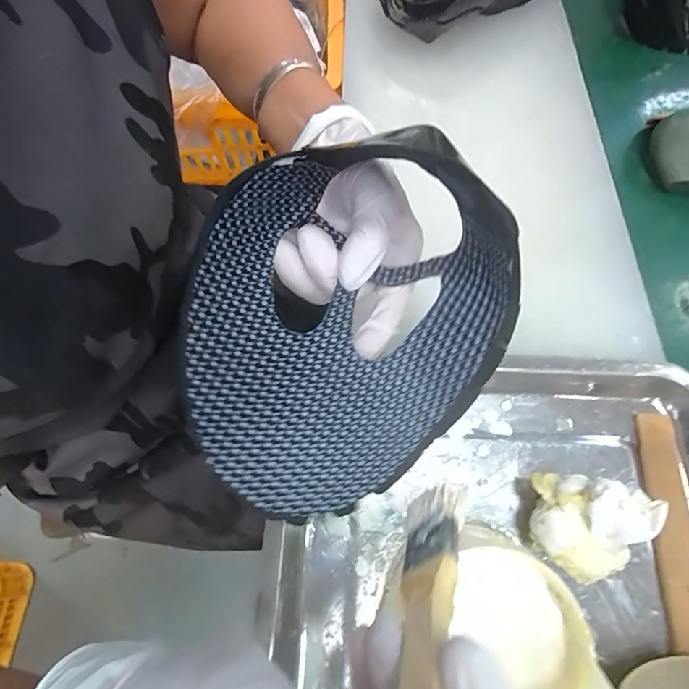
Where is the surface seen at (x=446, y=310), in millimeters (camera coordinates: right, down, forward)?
(53, -17, 209)

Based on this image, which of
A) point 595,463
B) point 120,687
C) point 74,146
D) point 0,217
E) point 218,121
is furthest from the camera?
point 218,121

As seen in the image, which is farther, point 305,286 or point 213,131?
point 213,131

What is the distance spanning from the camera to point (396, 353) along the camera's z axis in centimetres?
21.3

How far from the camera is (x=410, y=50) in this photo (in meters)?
0.51

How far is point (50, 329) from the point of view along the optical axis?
0.21 meters

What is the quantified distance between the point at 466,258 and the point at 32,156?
8.45 inches

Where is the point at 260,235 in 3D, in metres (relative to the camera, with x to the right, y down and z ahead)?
(-0.041, -0.053, 0.197)

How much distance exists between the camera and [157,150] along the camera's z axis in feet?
0.85

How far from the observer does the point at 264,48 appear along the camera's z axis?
28.7cm

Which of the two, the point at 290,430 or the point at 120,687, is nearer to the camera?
the point at 120,687

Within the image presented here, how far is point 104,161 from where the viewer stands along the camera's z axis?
0.735ft

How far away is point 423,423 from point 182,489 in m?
0.28

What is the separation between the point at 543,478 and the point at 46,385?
0.963 feet

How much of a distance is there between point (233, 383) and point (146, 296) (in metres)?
0.14

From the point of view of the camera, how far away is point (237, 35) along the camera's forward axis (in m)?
0.29

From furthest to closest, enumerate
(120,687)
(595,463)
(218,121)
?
(218,121) → (595,463) → (120,687)

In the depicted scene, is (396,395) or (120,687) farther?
(396,395)

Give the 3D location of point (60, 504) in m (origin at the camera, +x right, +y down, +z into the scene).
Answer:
(-0.265, 0.150, 0.379)

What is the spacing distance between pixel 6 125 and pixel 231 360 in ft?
0.45

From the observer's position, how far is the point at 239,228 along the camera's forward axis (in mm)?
185

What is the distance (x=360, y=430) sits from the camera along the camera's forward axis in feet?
0.68

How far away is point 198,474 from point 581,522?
1.017 feet
